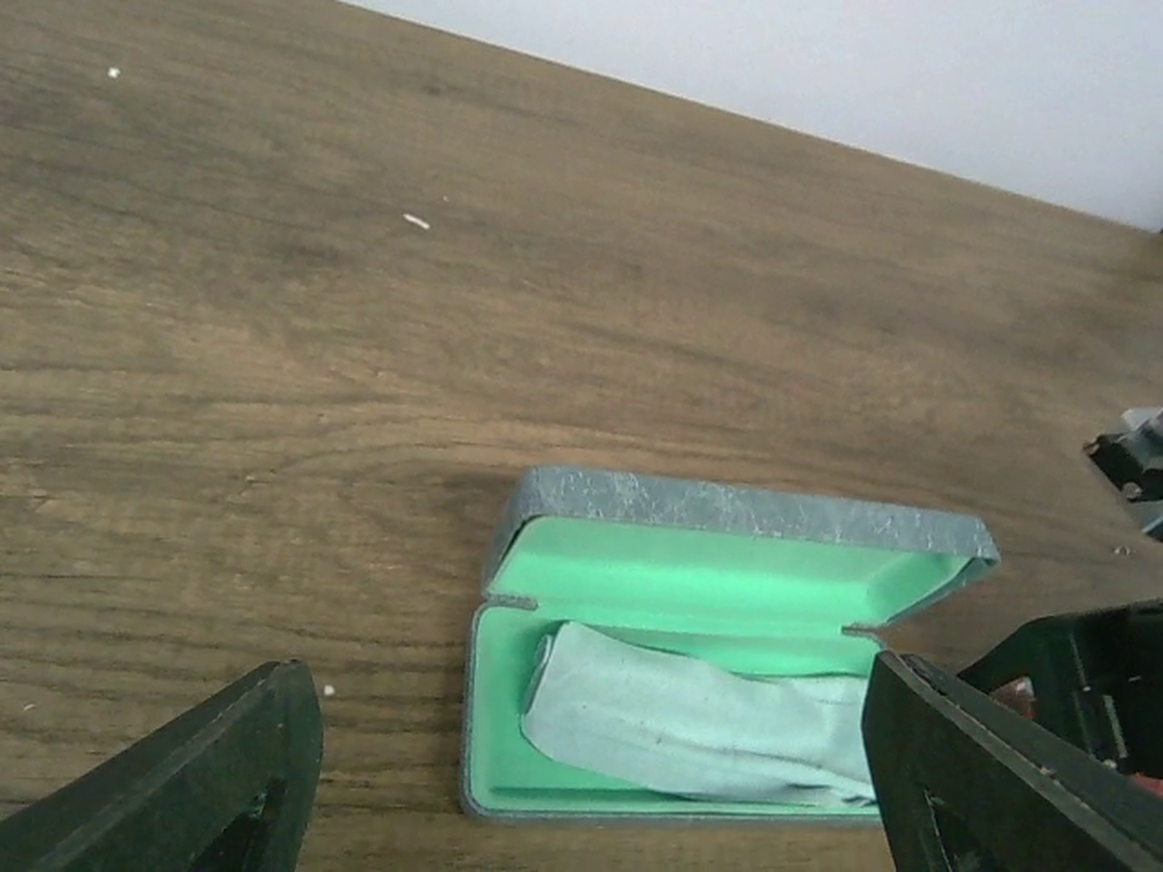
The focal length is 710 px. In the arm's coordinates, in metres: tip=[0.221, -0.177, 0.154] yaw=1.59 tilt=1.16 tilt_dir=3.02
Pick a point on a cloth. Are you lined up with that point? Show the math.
Cloth: at (664, 722)
Spot straight below the gripper: below the image
Error right in the image: about 0.067 m
Error up in the image: about 0.047 m
Image right, in the arm's axes = (cos(yaw), sin(yaw)) = (cos(1.59), sin(1.59)) = (-0.019, 1.000)
Image up, in the arm's axes = (-sin(yaw), cos(yaw)) = (-1.000, -0.019)
Move = error right * image right + error up * image up = 0.067 * (-0.019, 1.000) + 0.047 * (-1.000, -0.019) = (-0.048, 0.066) m
Goal = tip + move = (0.221, -0.177) + (-0.048, 0.066) = (0.173, -0.111) m
Length of the move = sqrt((-0.048)^2 + 0.066^2) = 0.082 m
Lined up (within 0.02 m)? 0.082 >= 0.02, so no
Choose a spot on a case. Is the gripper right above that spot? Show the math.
Case: at (749, 580)
Spot straight below the gripper: below the image
Error right in the image: about 0.097 m
Error up in the image: about 0.096 m
Image right, in the arm's axes = (cos(yaw), sin(yaw)) = (cos(1.59), sin(1.59)) = (-0.019, 1.000)
Image up, in the arm's axes = (-sin(yaw), cos(yaw)) = (-1.000, -0.019)
Move = error right * image right + error up * image up = 0.097 * (-0.019, 1.000) + 0.096 * (-1.000, -0.019) = (-0.098, 0.095) m
Goal = tip + move = (0.221, -0.177) + (-0.098, 0.095) = (0.123, -0.082) m
Length of the move = sqrt((-0.098)^2 + 0.095^2) = 0.136 m
Lined up (within 0.02 m)? 0.136 >= 0.02, so no
